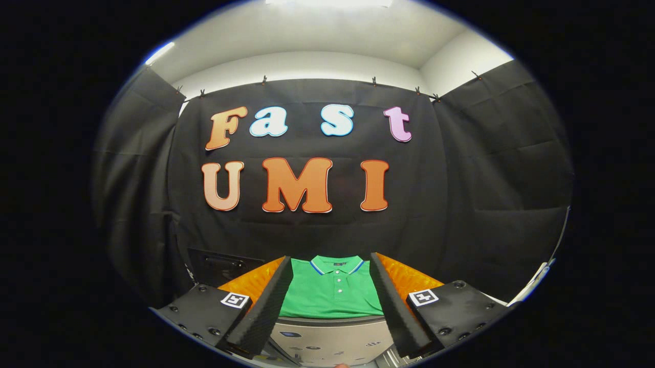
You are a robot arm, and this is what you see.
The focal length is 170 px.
Prompt: Along the viewing direction, how far away is the folded polo shirt at column 331, row 295 in cm? Reply in plain English.
Response: The range from the camera to the folded polo shirt at column 331, row 295 is 29.8 centimeters.

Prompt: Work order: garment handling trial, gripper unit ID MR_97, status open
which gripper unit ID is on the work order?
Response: The gripper unit ID is MR_97.

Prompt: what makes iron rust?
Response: Iron rusts when it reacts with oxygen and water to form hydrated iron oxides.

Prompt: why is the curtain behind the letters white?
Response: It isn't white, the curtain behind the letters is black.

Prompt: Is it the case that the spot at column 291, row 231 is closer to the camera than the spot at column 385, row 73? Return a boolean.
Response: True

Prompt: Now find how far the spot at column 291, row 231 is from the spot at column 385, row 73. Give it in cm. Reply in plain English.
Response: The straight-line distance between the spot at column 385, row 73 and the spot at column 291, row 231 is 159.3 centimeters.

Prompt: How far off is the spot at column 236, row 204 from the folded polo shirt at column 331, row 295 in cm? Reply in plain English.
Response: The Euclidean distance from the folded polo shirt at column 331, row 295 to the spot at column 236, row 204 measures 75.8 centimeters.

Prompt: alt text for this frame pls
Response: Fisheye view of a two-jaw gripper in front of a green polo shirt, with large letters on a black curtain behind it.

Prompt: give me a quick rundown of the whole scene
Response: A fisheye camera looks out past two gripper jaws with orange sides and black-and-white markers. A green collared shirt lies on a light surface between them. Behind it, colorful cutout letters hang on black fabric, with white walls and ceiling above.

